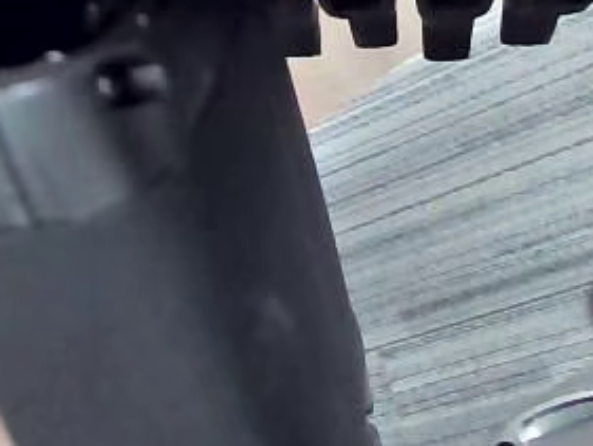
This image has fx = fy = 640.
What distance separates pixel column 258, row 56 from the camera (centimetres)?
It's about 5.7 cm away.
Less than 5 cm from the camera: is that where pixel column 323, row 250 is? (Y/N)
N
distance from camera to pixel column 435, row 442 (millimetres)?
Estimated at 616 mm.
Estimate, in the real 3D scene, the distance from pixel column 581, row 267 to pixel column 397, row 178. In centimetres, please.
About 19.1 cm.
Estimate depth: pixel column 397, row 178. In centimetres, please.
About 64.3 cm.
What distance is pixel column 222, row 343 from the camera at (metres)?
Depth: 0.054 m.
